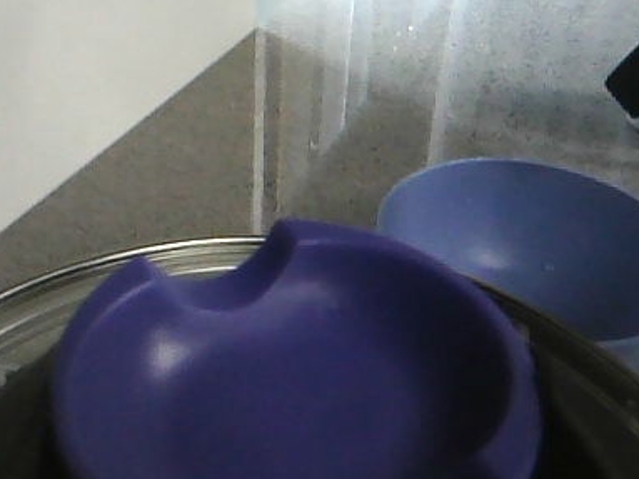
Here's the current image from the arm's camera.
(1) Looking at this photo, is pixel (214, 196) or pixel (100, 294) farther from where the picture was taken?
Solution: Pixel (214, 196) is the more distant one.
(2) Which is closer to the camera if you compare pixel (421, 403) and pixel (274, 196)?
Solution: I'd say pixel (421, 403).
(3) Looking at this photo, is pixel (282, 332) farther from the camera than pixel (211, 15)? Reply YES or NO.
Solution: NO
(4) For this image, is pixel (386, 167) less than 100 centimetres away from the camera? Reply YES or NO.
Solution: YES
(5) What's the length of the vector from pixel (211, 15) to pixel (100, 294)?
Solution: Roughly 58.9 centimetres in a straight line.
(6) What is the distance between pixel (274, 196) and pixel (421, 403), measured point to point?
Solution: The distance is about 42.1 centimetres.
